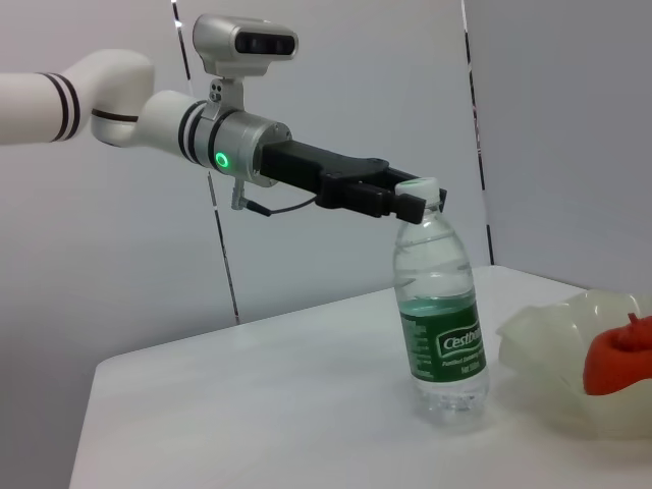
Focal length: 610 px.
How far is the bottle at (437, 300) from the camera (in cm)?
51.4
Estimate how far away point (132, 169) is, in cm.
85.2
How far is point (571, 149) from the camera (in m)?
0.76
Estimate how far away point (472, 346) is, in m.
0.48
